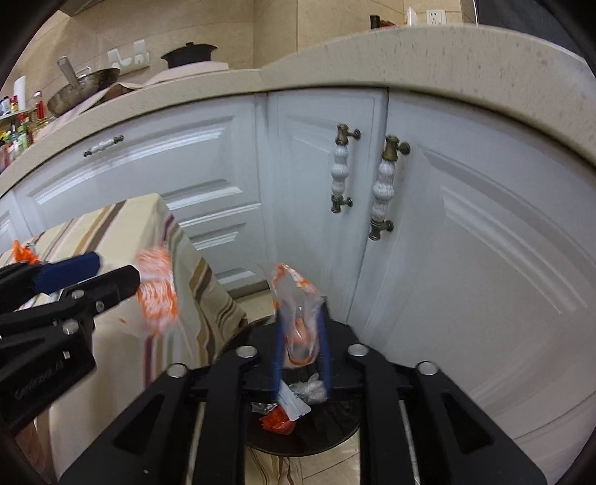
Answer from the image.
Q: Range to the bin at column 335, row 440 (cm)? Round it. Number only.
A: 25
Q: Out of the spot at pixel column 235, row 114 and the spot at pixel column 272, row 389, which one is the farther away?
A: spot at pixel column 235, row 114
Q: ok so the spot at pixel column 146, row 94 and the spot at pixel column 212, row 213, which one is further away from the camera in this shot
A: spot at pixel column 212, row 213
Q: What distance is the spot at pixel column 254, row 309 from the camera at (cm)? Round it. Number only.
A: 83
